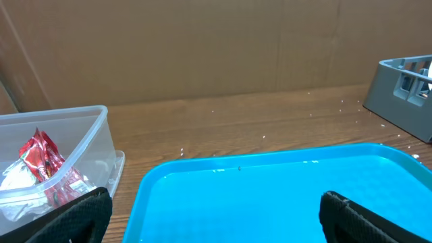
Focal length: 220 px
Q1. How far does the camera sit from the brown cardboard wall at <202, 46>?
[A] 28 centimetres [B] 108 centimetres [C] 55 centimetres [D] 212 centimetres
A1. C

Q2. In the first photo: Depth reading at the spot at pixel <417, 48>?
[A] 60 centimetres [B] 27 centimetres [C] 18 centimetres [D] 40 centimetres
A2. A

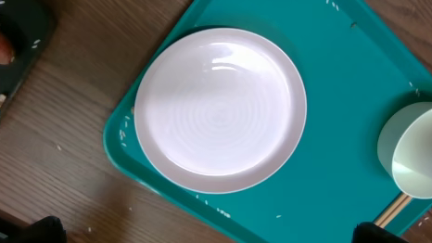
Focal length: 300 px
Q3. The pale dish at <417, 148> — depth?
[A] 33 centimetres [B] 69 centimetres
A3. A

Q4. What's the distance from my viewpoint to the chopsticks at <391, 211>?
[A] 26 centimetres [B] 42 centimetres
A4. B

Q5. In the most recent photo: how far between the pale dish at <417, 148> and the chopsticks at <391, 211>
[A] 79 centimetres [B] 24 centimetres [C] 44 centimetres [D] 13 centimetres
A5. D

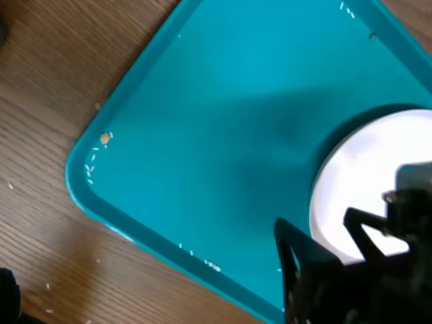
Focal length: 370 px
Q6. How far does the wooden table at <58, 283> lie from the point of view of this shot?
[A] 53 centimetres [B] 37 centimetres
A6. B

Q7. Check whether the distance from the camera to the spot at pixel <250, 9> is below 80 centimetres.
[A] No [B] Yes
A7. B

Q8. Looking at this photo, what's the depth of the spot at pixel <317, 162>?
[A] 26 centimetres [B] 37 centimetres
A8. B

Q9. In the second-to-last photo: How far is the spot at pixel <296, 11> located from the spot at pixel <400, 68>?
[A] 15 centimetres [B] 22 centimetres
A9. A

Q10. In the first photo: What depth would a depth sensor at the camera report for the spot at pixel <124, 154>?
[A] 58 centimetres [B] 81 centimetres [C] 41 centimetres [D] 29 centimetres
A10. C

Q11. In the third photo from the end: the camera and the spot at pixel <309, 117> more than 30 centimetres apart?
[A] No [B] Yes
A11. B

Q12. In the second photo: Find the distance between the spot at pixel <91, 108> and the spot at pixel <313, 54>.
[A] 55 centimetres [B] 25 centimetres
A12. B

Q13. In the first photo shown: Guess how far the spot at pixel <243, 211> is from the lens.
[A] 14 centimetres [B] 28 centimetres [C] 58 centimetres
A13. B

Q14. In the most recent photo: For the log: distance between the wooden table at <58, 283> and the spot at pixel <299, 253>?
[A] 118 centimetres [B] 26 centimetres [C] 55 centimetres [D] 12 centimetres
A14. B

